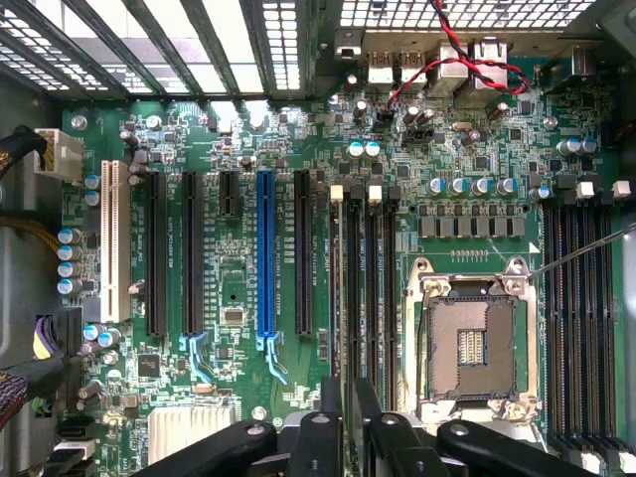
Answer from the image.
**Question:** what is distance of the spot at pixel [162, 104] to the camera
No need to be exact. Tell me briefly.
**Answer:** The spot at pixel [162, 104] sits about 22 cm away.

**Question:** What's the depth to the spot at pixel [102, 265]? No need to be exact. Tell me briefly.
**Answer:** About 20 cm from the camera.

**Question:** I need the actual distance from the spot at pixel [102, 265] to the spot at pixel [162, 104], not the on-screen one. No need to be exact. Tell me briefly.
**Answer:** ~10 cm

